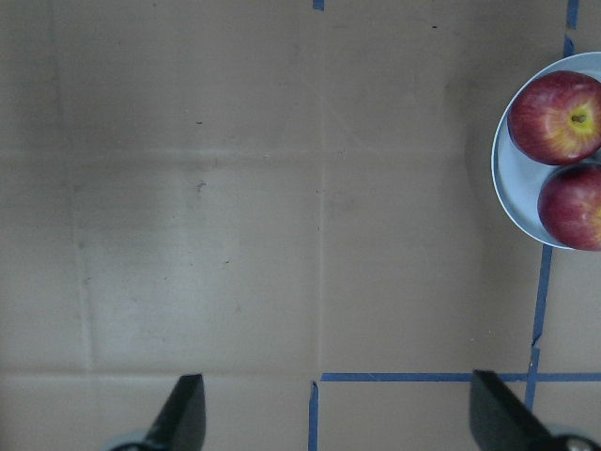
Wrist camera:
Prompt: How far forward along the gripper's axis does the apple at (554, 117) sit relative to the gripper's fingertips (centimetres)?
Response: That'd be 20 centimetres.

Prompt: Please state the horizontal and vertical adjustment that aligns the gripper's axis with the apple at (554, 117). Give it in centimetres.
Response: Go 19 centimetres right and 13 centimetres up.

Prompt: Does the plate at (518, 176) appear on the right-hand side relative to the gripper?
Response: Yes

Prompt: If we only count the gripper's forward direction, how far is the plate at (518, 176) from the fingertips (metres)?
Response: I'd say 0.27 metres.

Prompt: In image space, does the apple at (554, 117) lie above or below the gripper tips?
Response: In the image, the apple at (554, 117) is above the gripper tips.

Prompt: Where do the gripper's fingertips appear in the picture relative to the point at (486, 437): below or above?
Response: In the picture, the gripper's fingertips are above the point at (486, 437).

